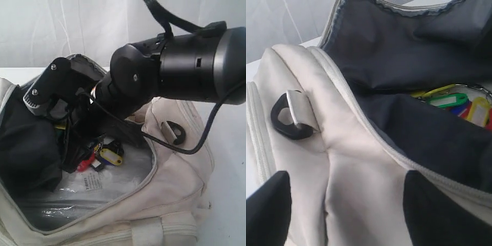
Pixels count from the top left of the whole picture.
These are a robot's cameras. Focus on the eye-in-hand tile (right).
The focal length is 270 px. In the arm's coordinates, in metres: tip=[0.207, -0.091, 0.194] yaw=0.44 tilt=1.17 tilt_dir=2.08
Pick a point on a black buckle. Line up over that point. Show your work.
Black buckle: pixel (291, 115)
Spot straight below the gripper: (355, 219)
Gap right in the image ≈ -0.046 m
Gap up in the image ≈ 0.083 m
Image right, in the arm's axes = (cos(yaw), sin(yaw)) = (cos(0.44), sin(0.44)) = (0.905, 0.426)
Image up, in the arm's axes = (-sin(yaw), cos(yaw)) = (-0.426, 0.905)
Move = gap right · image right + gap up · image up = -0.046 · (0.905, 0.426) + 0.083 · (-0.426, 0.905) = (-0.077, 0.056) m
New position = tip + move = (0.207, -0.091) + (-0.077, 0.056) = (0.130, -0.035) m
Distance to move = √((-0.077)² + 0.056²) = 0.095 m
Already lined up (within 0.02 m)? 0.095 ≥ 0.02, so no
